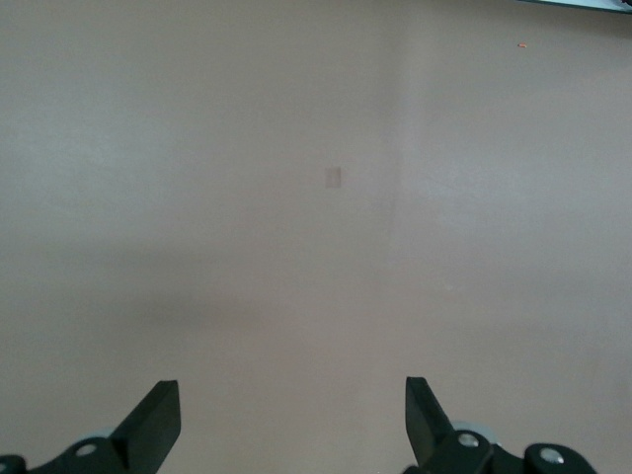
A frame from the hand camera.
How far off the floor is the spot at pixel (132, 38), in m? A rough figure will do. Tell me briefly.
It's 0.00 meters up.
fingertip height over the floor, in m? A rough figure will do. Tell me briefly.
I'd estimate 0.40 meters.
